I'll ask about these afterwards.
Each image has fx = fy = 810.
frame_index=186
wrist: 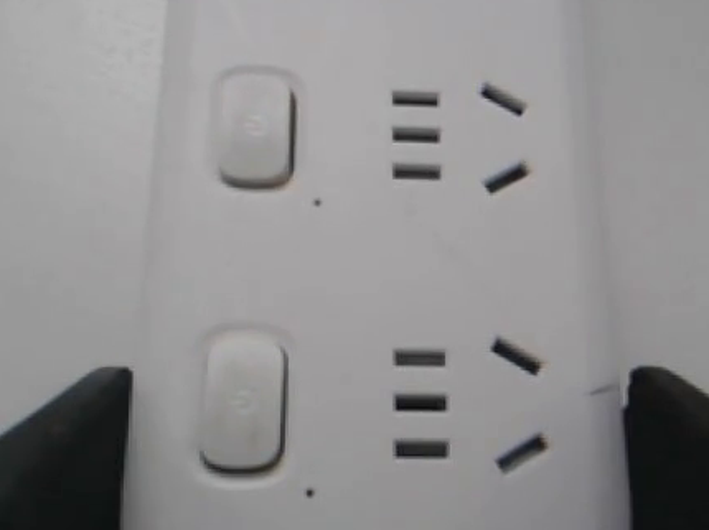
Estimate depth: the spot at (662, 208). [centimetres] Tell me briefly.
The depth is 15.4cm.
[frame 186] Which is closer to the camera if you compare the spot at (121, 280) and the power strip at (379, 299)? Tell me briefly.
The power strip at (379, 299) is in front.
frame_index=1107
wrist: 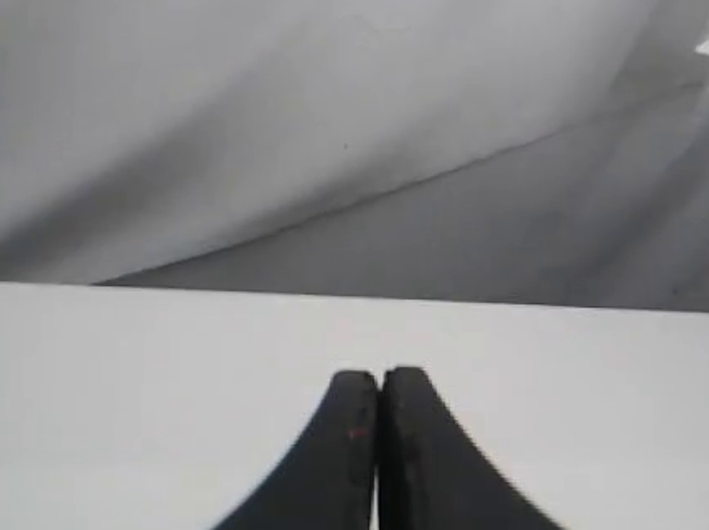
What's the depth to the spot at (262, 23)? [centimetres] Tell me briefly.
The spot at (262, 23) sits about 79.6cm away.
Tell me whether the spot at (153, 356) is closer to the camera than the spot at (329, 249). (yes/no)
Yes
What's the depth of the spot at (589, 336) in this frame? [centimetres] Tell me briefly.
69.5cm from the camera.
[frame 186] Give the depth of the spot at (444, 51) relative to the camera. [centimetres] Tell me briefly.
Estimated at 13.0cm.
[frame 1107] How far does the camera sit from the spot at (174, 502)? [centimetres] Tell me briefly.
Its depth is about 47.4cm.
